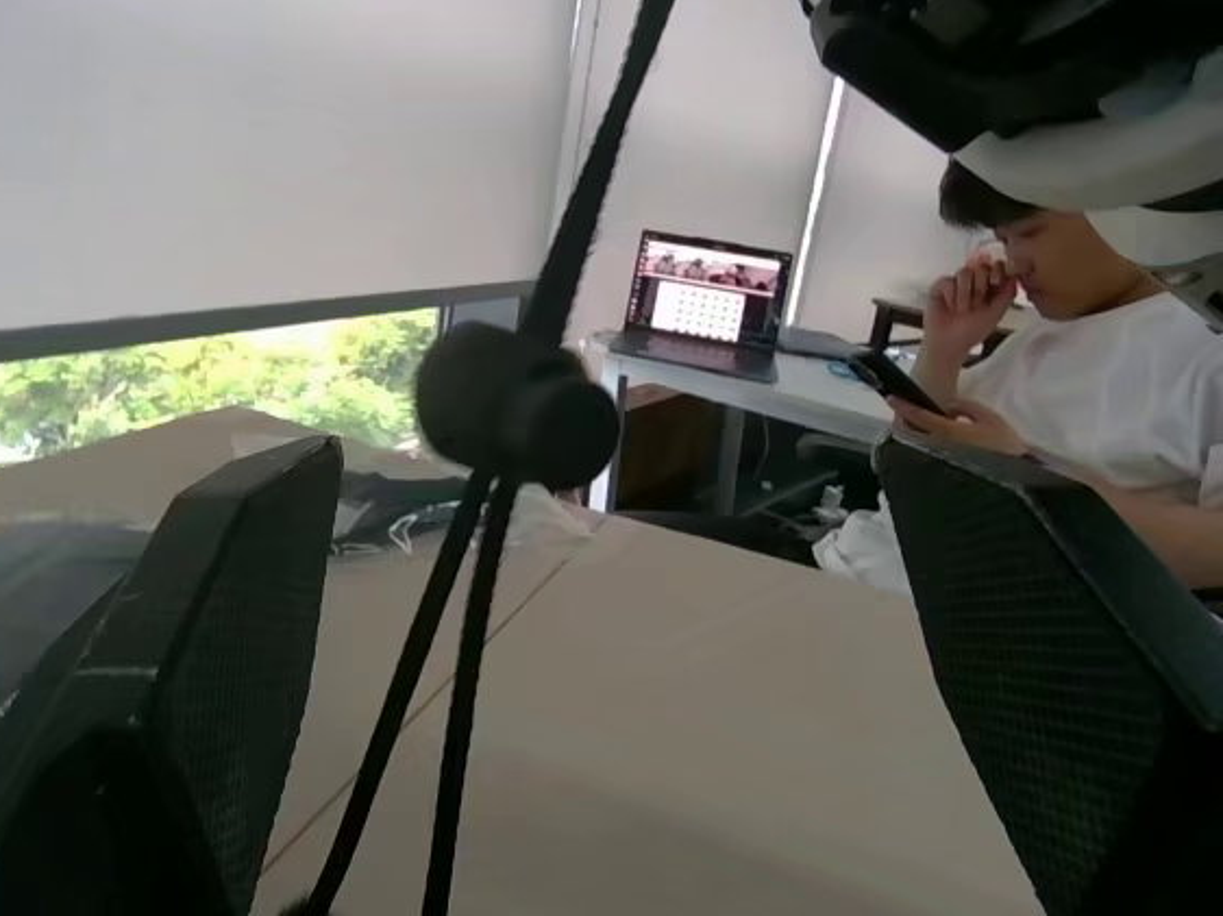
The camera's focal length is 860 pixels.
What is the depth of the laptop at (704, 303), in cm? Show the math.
Physical size ≈ 26.4 cm
Opposite edges: (632, 289), (779, 319)
Size in the image = √((779 - 632)² + (319 - 289)²) = 150 px
Distance = focal length × physical size / size in the image = 860 × 26.4 / 150 = 151.4 cm
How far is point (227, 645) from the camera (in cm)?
6.7
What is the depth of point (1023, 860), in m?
0.07
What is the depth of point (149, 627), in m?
0.06
